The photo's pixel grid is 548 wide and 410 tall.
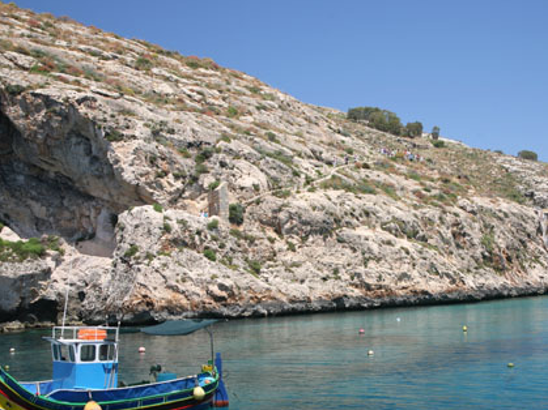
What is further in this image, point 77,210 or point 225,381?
point 77,210

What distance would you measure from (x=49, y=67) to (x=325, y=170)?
32.5m

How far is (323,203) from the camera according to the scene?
67.6m

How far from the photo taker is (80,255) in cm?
6187

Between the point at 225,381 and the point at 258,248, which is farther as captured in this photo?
the point at 258,248

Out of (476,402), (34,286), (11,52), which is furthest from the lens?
(11,52)

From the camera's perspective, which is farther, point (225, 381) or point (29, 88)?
point (29, 88)

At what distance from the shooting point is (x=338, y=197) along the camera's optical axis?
70.0 m

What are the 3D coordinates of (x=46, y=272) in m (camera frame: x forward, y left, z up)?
(58.29, 19.87, -6.00)

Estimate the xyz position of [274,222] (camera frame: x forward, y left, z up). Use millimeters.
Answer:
(64134, -61, -1795)

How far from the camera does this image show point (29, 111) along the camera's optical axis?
60.5 meters

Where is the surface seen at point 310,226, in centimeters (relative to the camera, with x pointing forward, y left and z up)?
(6444, -375, -220)

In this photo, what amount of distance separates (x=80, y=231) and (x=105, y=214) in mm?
3001

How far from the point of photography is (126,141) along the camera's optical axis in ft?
204

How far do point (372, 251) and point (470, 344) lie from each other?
29.9 meters

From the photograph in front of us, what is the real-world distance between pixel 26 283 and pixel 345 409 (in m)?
42.8

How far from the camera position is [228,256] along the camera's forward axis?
192 ft

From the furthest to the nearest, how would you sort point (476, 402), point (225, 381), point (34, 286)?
point (34, 286) → point (225, 381) → point (476, 402)

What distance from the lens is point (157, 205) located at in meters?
59.2

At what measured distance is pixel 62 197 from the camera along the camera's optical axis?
64.1 m

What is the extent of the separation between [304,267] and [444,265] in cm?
1779

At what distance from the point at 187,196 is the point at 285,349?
2990 cm

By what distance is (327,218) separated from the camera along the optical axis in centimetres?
6561
